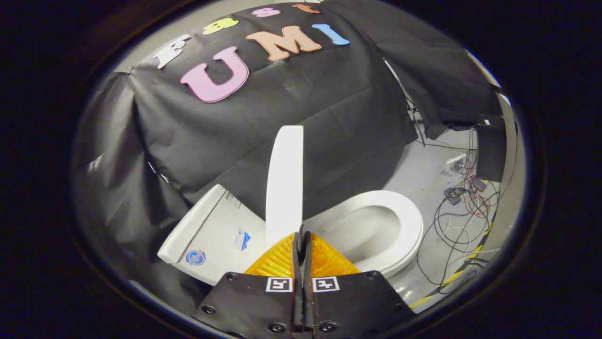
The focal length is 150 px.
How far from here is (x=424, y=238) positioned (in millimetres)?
467

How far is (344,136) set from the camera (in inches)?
28.26

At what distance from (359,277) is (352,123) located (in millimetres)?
774

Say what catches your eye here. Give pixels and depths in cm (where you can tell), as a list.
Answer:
- seat (400, 226): 28.7 cm
- tank (211, 230): 29.3 cm
- toilet lid (284, 179)

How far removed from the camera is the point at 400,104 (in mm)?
823

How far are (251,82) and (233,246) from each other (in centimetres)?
72.5

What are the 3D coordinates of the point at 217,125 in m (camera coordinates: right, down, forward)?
(-0.380, -0.254, 0.563)

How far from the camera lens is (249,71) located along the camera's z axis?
51.9cm

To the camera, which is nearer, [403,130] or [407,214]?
[407,214]

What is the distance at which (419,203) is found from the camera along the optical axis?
634mm

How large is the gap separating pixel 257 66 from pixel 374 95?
0.66 meters

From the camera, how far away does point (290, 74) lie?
576 mm

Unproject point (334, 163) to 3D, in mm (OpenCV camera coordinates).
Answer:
(146, -70, 739)

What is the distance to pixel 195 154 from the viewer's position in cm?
56.1

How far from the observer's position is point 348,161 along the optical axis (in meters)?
0.76

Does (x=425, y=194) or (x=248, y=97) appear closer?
(x=248, y=97)

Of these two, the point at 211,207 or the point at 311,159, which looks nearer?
the point at 211,207

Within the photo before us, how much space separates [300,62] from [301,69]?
51 mm
